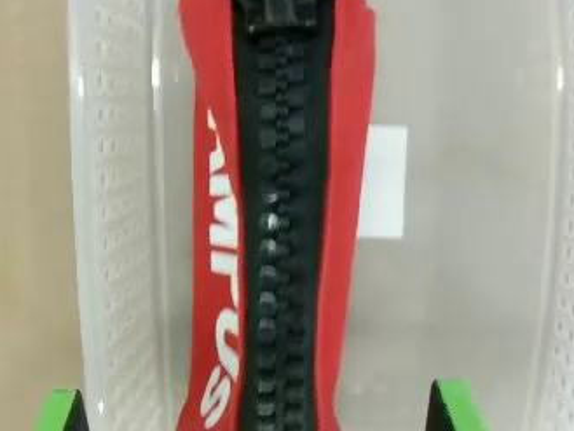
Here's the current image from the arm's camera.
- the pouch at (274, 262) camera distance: 18 centimetres
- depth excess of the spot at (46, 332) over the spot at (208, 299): 8 centimetres
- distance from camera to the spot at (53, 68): 28 centimetres
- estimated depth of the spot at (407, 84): 27 centimetres
